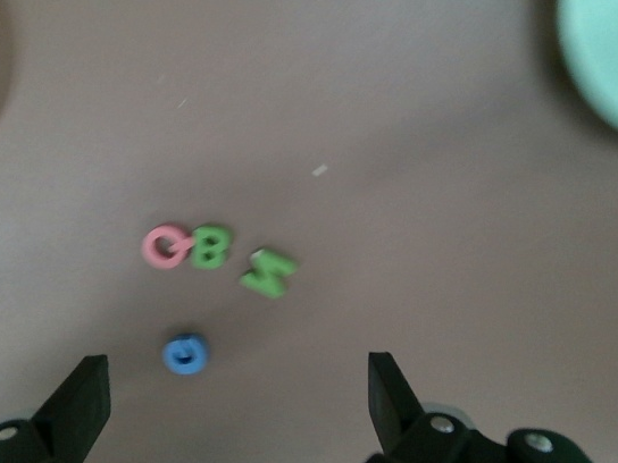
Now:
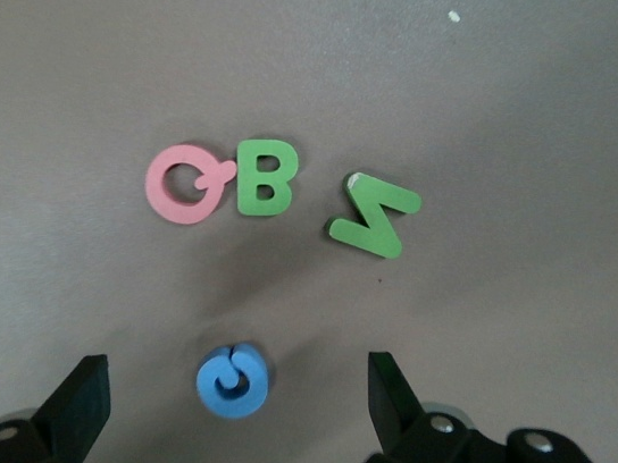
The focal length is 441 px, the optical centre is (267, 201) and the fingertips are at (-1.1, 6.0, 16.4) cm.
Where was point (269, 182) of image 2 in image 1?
[211, 251]
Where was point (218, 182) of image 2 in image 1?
[183, 248]
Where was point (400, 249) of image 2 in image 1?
[280, 292]
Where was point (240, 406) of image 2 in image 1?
[188, 368]
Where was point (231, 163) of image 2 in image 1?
[191, 239]
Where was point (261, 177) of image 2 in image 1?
[207, 248]
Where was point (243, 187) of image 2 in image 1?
[196, 253]
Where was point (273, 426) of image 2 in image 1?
[208, 380]
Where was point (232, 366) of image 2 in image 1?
[186, 346]
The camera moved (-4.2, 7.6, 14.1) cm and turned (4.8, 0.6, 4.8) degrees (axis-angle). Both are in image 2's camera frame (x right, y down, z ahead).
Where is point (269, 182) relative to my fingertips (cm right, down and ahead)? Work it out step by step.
In image 1: (211, 251)
Lens distortion: small
Without the rotation = (211, 251) rotated by (-4.8, -0.6, -4.8) degrees = (212, 294)
Shift in y = 294 - 182 = 112 px
Pixels from centre = 294 - 201 = 93 px
Depth = (focal length · move down - pixels from centre · move ahead) / shift = (441 · 7.6 - 93 · 14.1) / 112 = (3351.6 - 1311.3) / 112 = 2040.3 / 112 = 18.2 cm
Right of the camera = (x - centre x) · depth / focal length = (269 - 267) · 18.2 / 441 = 0.1 cm
Down from the camera = (y - centre y) · depth / focal length = (182 - 201) · 18.2 / 441 = -0.8 cm
From the fingertips = (right, down, depth) - fingertips = (0.1, -0.8, 18.2) - (-1.1, 6.0, 16.4) = (1.2, -6.8, 1.8) cm
Would closing now pinch that exact spot? no
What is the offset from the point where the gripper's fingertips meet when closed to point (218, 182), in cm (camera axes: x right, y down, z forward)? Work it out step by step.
In image 1: (183, 248)
Lens distortion: small
Without the rotation = (183, 248) rotated by (-4.8, -0.6, -4.8) degrees = (183, 293)
Shift in y = 293 - 182 = 111 px
Pixels from centre = 293 - 201 = 92 px
Depth = (focal length · move down - pixels from centre · move ahead) / shift = (441 · 7.6 - 92 · 14.1) / 111 = (3351.6 - 1297.2) / 111 = 2054.4 / 111 = 18.5 cm
Right of the camera = (x - centre x) · depth / focal length = (218 - 267) · 18.5 / 441 = -2.1 cm
Down from the camera = (y - centre y) · depth / focal length = (182 - 201) · 18.5 / 441 = -0.8 cm
From the fingertips = (right, down, depth) - fingertips = (-2.1, -0.8, 18.5) - (-1.1, 6.0, 16.4) = (-1.0, -6.8, 2.1) cm
Would closing now pinch that exact spot? no
